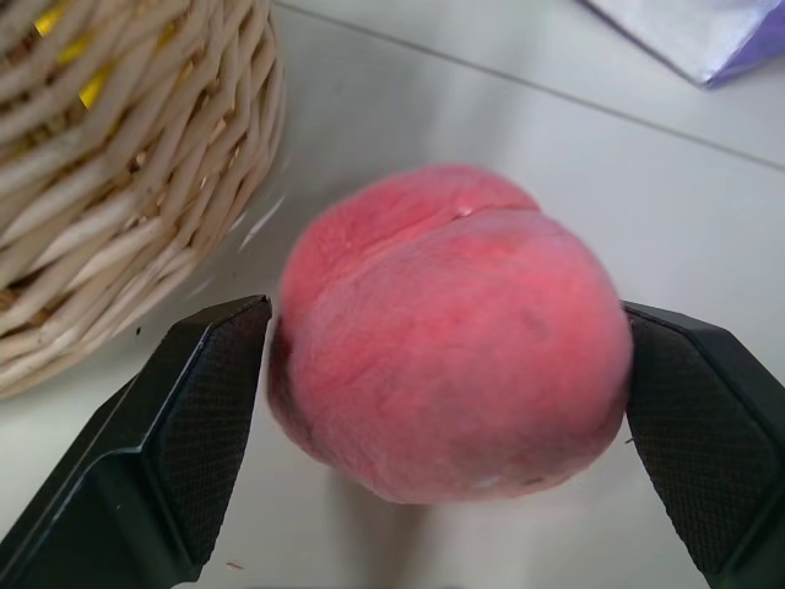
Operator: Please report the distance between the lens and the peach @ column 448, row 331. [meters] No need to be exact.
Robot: ~0.07 meters
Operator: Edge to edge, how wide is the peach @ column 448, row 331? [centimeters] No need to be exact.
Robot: ~6 centimeters
